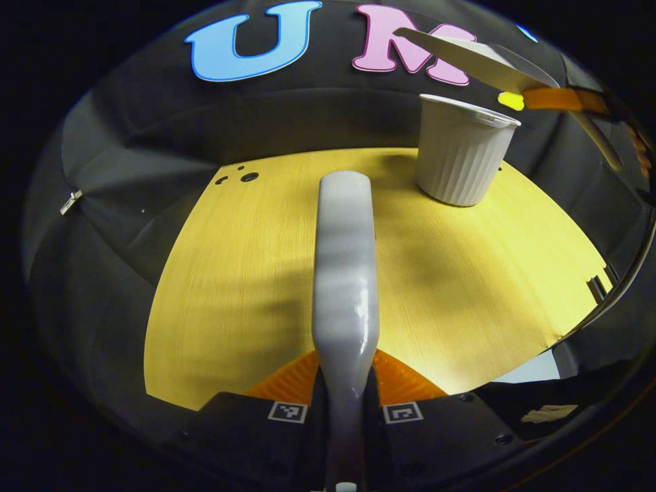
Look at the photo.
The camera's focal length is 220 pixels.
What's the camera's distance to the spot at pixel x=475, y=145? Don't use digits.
Thirty-one centimetres

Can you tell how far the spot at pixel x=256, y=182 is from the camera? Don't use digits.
Sixty centimetres

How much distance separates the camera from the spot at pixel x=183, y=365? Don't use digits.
Twenty-four centimetres

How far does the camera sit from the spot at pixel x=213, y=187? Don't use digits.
Sixty-two centimetres

